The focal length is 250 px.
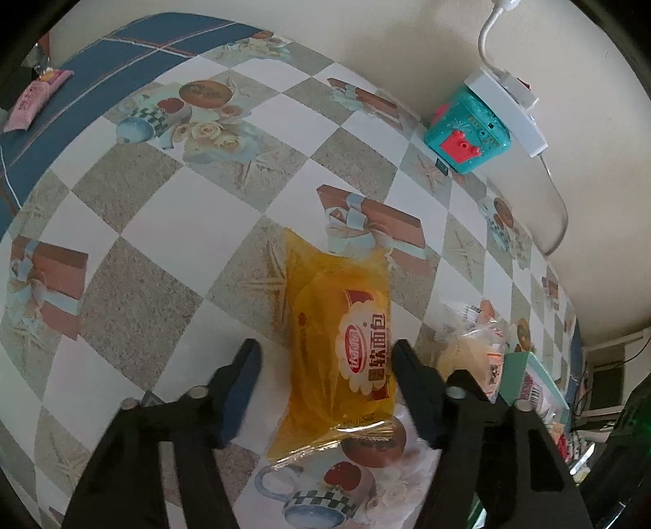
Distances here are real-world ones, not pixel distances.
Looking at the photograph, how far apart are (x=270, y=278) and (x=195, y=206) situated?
0.06 metres

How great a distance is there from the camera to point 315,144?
179 millimetres

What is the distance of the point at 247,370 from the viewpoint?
0.09 metres

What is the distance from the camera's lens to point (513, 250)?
0.904 ft

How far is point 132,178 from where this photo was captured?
0.12 meters

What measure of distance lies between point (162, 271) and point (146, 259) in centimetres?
1.3

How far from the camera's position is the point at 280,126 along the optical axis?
171mm

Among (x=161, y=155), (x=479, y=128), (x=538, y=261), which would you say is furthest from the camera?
(x=538, y=261)

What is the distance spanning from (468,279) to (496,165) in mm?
218

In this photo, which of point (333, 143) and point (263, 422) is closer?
point (263, 422)

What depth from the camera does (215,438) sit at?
2.38 inches

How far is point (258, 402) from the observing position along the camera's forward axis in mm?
118

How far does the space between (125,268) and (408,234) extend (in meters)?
0.20

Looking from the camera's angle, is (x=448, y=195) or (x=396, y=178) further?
(x=448, y=195)

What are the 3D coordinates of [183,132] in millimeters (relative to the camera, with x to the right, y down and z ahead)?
(-103, -108, 138)

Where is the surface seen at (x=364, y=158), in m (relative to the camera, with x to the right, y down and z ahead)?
(0.035, -0.105, 0.196)

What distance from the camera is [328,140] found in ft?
0.61

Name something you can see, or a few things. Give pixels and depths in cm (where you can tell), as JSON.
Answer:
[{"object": "small pink packet", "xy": [32, 97]}, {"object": "yellow bread pack", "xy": [341, 337], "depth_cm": 10.4}]
